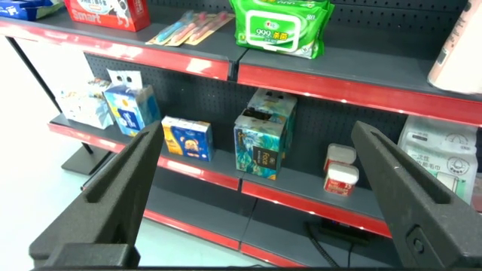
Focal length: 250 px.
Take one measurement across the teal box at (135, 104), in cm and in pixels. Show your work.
Physical size ≈ 15.4 cm
Opposite edges: (114, 115), (154, 96)
Apparent size = √((154 − 114)² + (115 − 96)²) = 44 px
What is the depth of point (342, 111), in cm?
81.9
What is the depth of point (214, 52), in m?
0.54
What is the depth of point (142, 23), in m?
0.65
